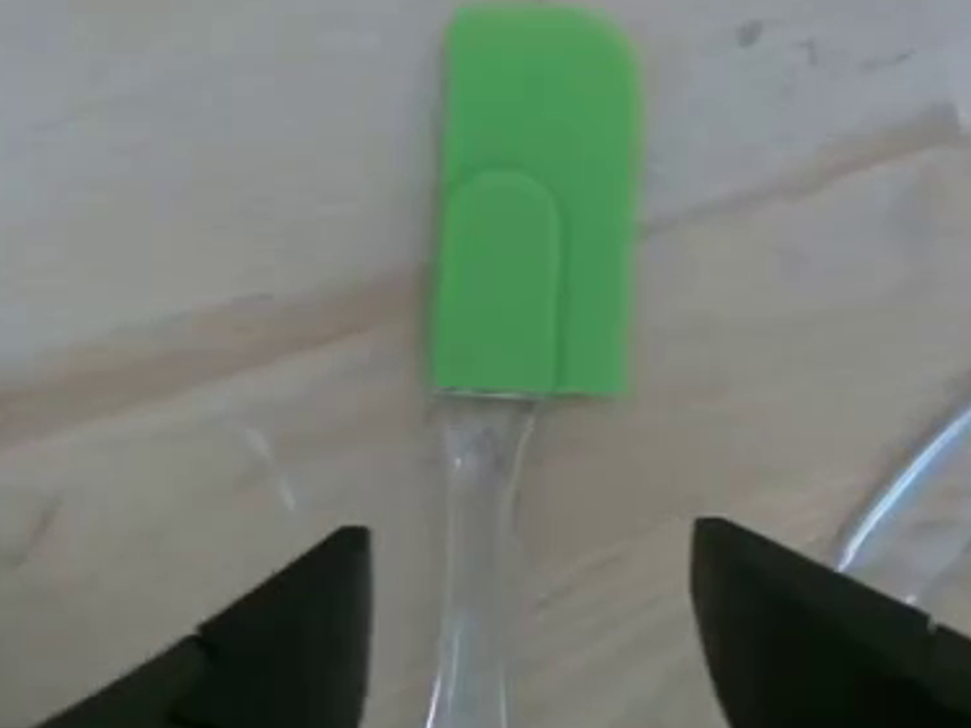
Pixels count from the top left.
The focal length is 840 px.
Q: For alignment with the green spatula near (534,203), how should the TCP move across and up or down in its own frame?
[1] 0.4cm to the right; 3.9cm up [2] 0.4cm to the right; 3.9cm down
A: 1
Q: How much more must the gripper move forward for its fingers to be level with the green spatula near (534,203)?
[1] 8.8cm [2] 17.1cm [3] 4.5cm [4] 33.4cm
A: 3
